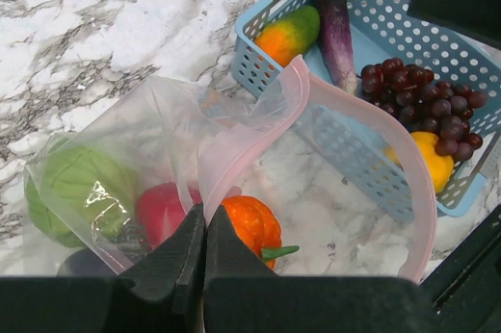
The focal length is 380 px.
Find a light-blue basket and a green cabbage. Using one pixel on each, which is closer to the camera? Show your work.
Light-blue basket: pixel (384, 33), depth: about 50.1 cm
Green cabbage: pixel (83, 182), depth: about 29.7 cm
Compare the depths: 29.7 < 50.1
Closer: green cabbage
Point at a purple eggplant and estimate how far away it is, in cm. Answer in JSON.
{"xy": [335, 36], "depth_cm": 46.2}
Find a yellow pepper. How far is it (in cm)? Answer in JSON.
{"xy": [440, 166], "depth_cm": 38.7}
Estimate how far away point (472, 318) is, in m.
0.416
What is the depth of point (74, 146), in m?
0.311
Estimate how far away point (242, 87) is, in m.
0.462
